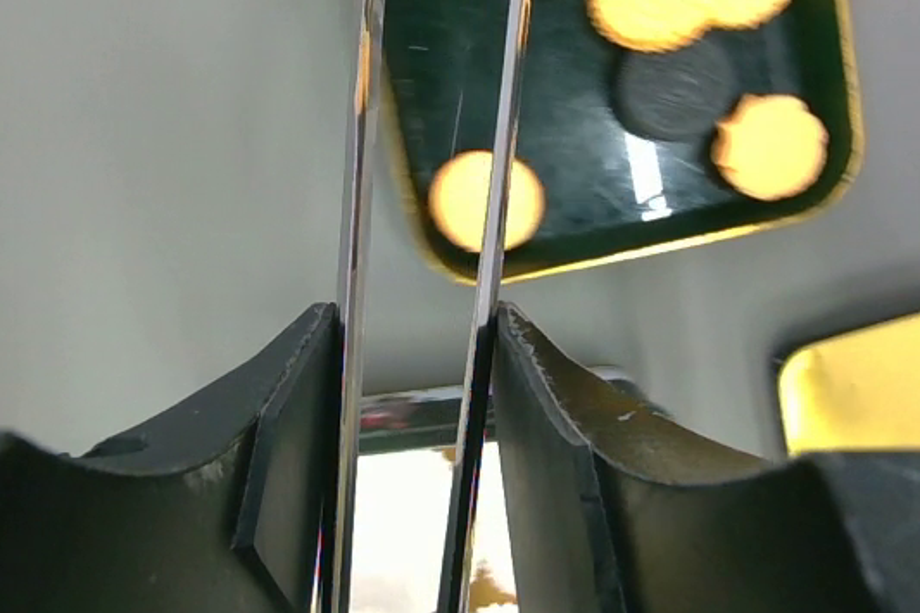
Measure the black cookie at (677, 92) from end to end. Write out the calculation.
True size: about 4.8 cm
Edges: (615, 104), (736, 82)
Size in the image = sqrt((736 - 615)^2 + (104 - 82)^2) = 123 px
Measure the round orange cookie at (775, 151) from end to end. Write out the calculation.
True size: about 4.3 cm
Edges: (734, 110), (809, 185)
Size in the image = sqrt((809 - 734)^2 + (185 - 110)^2) = 106 px
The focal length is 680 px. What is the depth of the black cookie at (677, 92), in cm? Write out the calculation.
Distance from the camera = focal length * true size / size in the image = 680 * 4.8 / 123 = 26.5 cm
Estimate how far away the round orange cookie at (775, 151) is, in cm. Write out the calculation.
Distance from the camera = focal length * true size / size in the image = 680 * 4.3 / 106 = 27.6 cm
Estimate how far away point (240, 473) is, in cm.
6.9
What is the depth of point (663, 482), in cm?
4.3
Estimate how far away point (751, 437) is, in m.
0.306
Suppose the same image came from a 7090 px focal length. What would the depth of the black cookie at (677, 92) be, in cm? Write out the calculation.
Distance from the camera = focal length * true size / size in the image = 7090 * 4.8 / 123 = 276.7 cm
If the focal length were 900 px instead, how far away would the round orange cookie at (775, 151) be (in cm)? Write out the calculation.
Distance from the camera = focal length * true size / size in the image = 900 * 4.3 / 106 = 36.5 cm
